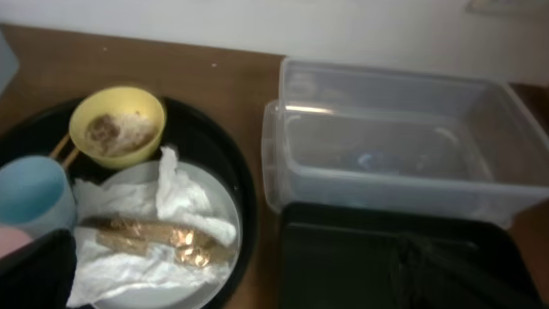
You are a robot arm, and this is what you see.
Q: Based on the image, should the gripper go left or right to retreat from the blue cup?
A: right
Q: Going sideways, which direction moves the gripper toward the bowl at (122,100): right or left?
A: left
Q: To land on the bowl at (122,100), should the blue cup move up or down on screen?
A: up
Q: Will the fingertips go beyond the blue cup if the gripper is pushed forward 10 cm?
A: no
